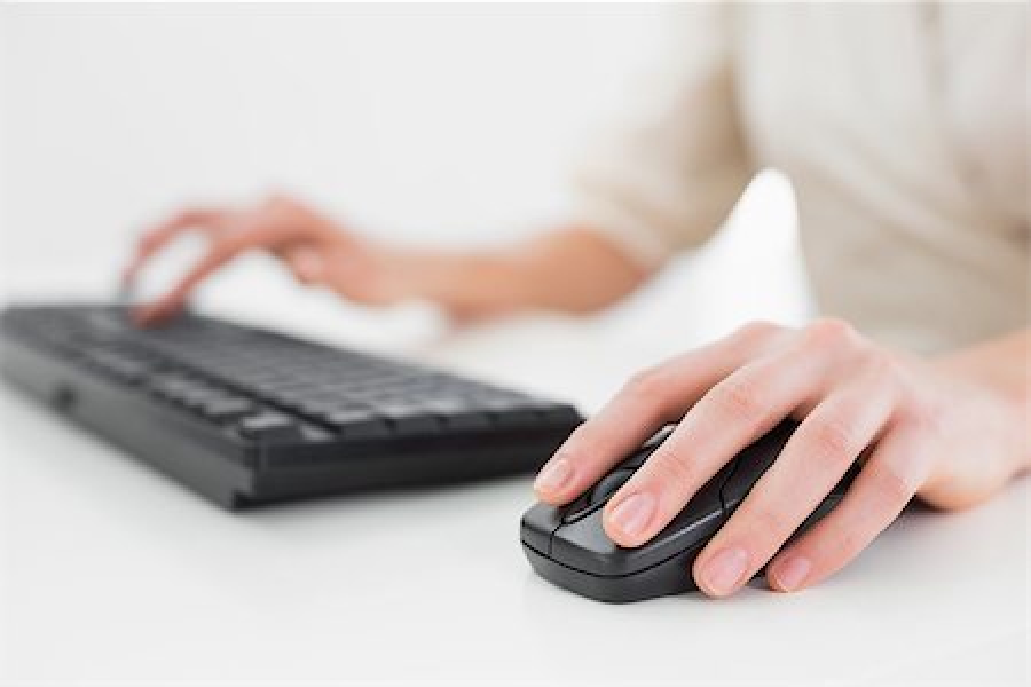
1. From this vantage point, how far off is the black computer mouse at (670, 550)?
Approx. 21.6 inches.
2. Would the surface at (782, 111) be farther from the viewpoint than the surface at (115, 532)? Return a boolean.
True
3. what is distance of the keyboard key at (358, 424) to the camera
Approx. 24.2 inches.
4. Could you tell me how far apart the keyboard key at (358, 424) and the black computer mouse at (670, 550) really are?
Approx. 4.6 inches.
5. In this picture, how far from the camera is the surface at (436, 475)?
Approx. 24.7 inches.
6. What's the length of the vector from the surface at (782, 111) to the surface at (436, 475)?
Approx. 11.4 inches.
